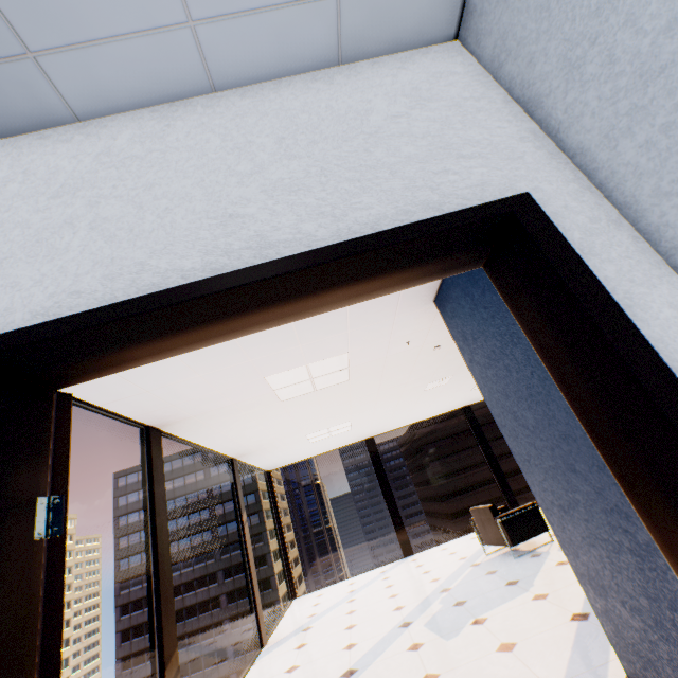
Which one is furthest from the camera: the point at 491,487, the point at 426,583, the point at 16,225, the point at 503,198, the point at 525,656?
the point at 491,487

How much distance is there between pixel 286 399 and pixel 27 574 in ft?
12.7

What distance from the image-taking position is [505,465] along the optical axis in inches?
2416

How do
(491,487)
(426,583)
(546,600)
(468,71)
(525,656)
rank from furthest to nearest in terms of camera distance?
(491,487)
(426,583)
(546,600)
(525,656)
(468,71)

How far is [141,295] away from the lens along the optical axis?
90cm

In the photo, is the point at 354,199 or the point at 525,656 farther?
the point at 525,656

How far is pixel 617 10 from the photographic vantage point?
32.2 inches

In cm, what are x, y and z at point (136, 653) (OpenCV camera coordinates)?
(-3196, 4948, 5341)

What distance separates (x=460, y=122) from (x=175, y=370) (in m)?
2.83

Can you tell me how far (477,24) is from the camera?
1.26 metres

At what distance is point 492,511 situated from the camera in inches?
228

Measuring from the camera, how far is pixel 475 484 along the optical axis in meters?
60.2

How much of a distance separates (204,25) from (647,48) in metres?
1.25

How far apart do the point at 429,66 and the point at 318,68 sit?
1.42 feet

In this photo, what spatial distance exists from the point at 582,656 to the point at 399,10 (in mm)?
4201

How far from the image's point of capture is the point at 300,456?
8875mm

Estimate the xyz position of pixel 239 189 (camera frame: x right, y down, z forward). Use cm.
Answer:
(-31, -47, 106)

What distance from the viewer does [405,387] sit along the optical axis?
5.99m

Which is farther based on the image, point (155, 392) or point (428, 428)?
point (428, 428)

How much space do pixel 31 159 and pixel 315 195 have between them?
1.00m

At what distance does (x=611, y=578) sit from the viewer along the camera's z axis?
202 centimetres

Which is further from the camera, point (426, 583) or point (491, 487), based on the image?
point (491, 487)

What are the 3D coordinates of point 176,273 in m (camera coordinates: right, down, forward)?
(-0.44, -0.18, 0.92)
